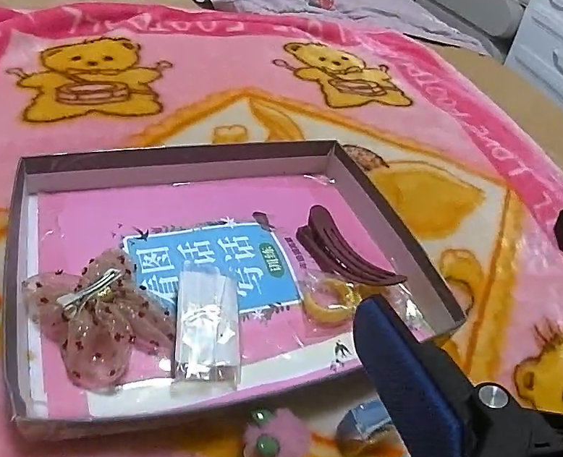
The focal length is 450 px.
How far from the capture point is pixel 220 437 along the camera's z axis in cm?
24.4

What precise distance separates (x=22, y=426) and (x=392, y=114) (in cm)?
57.3

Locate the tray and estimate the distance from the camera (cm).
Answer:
[381,202], 39.7 cm

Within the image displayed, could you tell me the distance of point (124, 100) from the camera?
46.8 cm

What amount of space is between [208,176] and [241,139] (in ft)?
0.273

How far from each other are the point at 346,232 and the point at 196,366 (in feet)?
0.658

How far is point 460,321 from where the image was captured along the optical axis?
0.309 m

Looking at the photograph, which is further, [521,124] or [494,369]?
[521,124]

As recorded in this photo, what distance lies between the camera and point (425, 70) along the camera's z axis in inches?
30.17

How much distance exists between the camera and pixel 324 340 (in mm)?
313

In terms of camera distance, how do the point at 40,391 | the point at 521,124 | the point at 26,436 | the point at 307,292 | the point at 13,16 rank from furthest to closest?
1. the point at 521,124
2. the point at 13,16
3. the point at 307,292
4. the point at 40,391
5. the point at 26,436

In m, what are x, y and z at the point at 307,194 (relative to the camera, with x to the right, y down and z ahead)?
(0.026, -0.032, 0.432)

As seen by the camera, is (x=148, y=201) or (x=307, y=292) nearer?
(x=307, y=292)

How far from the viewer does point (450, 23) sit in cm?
172.0

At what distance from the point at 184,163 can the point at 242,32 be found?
39.2 centimetres

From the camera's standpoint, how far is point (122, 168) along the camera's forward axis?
0.362 metres

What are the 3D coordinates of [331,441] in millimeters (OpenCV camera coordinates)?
(38, 135, 263)

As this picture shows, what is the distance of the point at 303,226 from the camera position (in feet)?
1.230
